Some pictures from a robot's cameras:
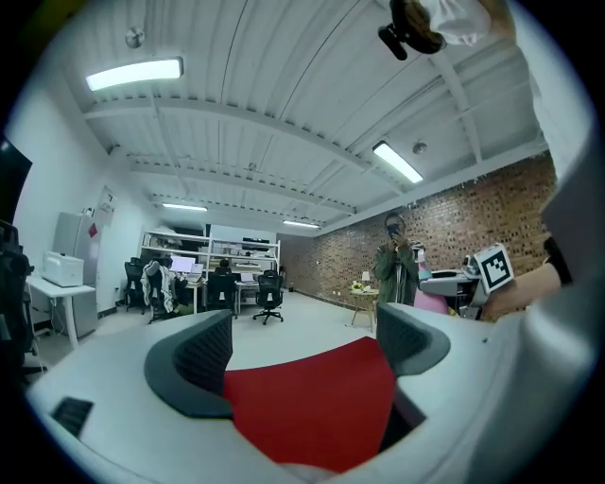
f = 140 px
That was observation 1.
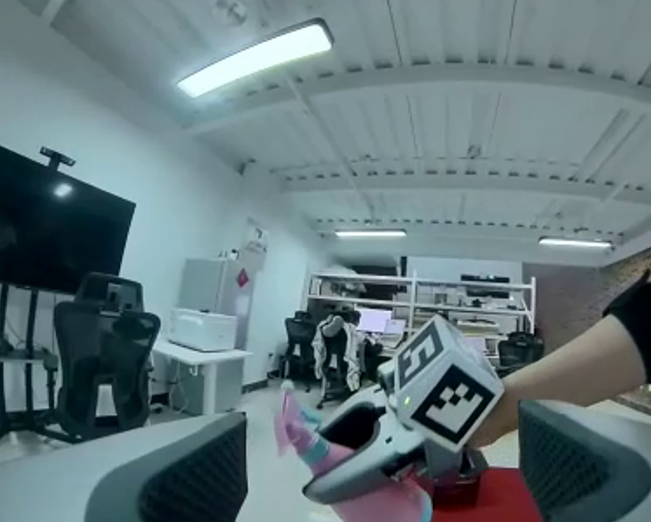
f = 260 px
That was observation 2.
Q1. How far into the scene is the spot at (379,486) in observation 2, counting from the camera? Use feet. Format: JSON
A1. {"estimate_ft": 0.5}

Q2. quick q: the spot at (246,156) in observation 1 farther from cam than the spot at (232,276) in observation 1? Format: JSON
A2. {"estimate": false}

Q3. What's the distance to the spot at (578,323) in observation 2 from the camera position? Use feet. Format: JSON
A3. {"estimate_ft": 10.6}

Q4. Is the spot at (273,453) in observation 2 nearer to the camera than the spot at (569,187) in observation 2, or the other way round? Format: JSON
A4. {"estimate": "spot at (273,453) in observation 2"}

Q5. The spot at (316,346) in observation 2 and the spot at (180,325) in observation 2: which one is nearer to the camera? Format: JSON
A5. {"estimate": "spot at (180,325) in observation 2"}

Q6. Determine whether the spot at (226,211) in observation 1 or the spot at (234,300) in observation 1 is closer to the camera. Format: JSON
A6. {"estimate": "spot at (234,300) in observation 1"}

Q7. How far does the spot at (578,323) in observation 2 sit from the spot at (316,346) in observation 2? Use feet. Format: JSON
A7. {"estimate_ft": 14.9}

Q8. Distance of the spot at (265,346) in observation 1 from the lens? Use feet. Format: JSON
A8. {"estimate_ft": 5.5}

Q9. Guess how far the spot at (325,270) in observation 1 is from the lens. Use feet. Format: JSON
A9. {"estimate_ft": 13.8}

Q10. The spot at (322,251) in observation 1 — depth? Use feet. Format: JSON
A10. {"estimate_ft": 14.6}

